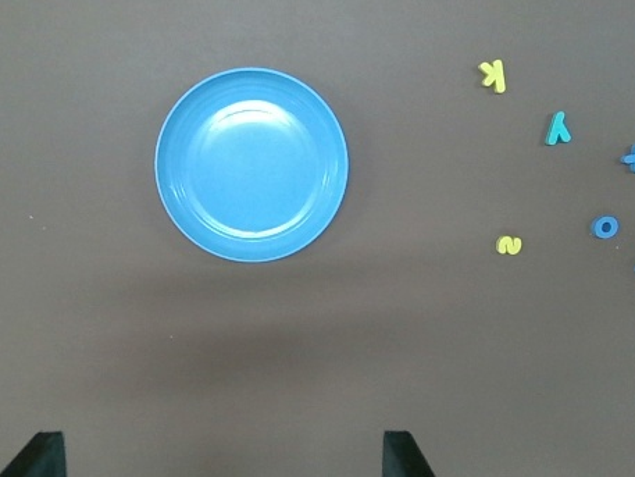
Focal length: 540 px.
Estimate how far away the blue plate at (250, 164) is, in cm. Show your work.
Actual span ~ 19.7 cm
Opposite edges: (252, 68), (252, 262)
Span in the image = 262 - 68 = 194 px
Depth = focal length * actual span / span in the image = 540 * 19.7 / 194 = 54.8 cm
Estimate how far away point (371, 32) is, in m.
0.549
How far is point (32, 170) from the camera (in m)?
0.573
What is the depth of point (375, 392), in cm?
62.1
